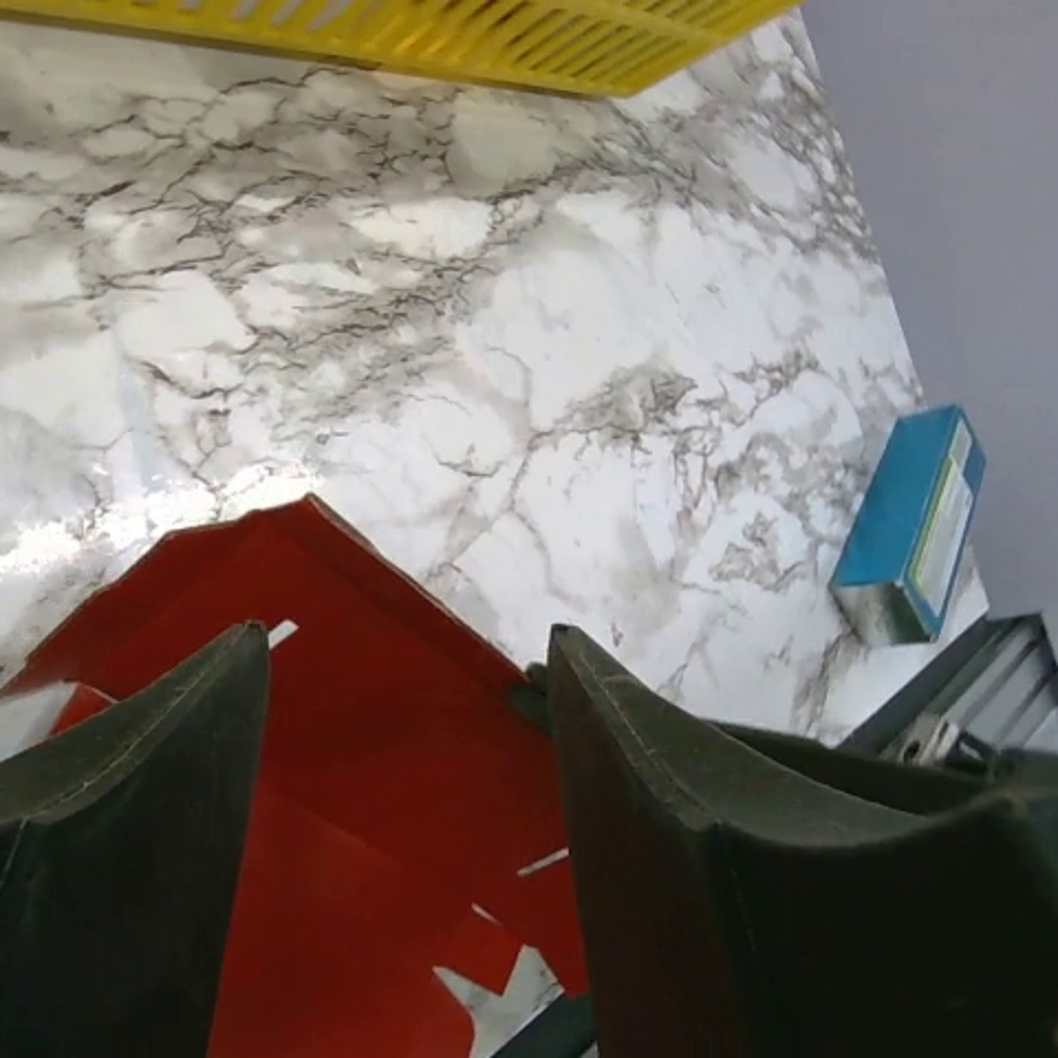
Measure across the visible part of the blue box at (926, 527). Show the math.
Physical size: about 6.2 cm
Edge pixels: (860, 510), (964, 538)
Size in the image = sqrt((964 - 860)^2 + (538 - 510)^2) = 108 px
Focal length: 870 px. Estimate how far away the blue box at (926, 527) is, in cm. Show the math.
Depth = focal length * physical size / size in the image = 870 * 6.2 / 108 = 49.9 cm
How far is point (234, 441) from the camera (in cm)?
27.0
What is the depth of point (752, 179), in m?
0.529
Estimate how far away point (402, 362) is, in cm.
32.0
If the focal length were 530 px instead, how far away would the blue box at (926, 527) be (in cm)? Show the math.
Depth = focal length * physical size / size in the image = 530 * 6.2 / 108 = 30.4 cm
